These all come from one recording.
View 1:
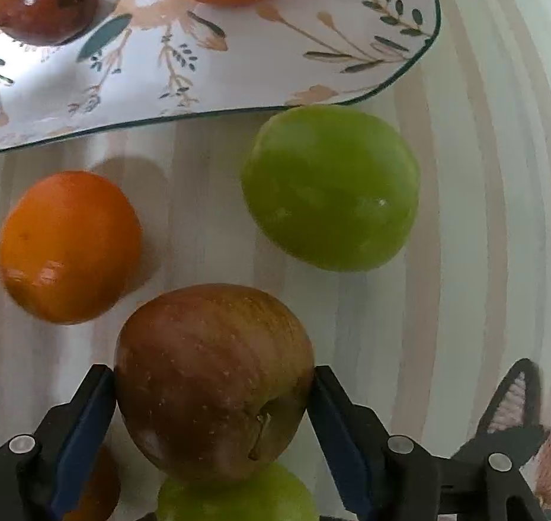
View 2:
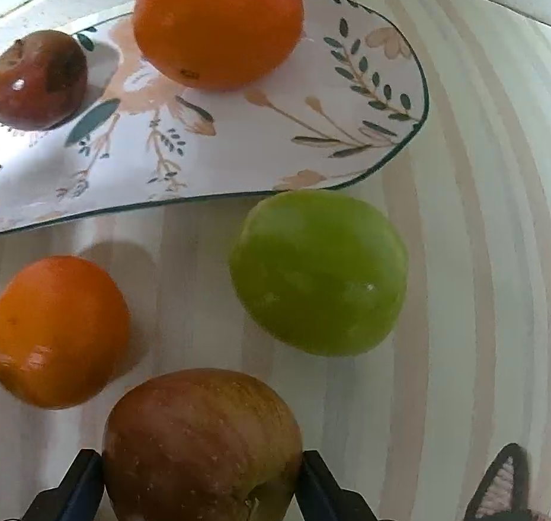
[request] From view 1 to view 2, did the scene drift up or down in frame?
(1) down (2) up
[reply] 1
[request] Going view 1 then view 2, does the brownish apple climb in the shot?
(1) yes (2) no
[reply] 2
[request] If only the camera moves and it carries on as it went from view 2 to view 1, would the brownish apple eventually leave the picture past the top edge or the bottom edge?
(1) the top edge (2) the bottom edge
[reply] 1
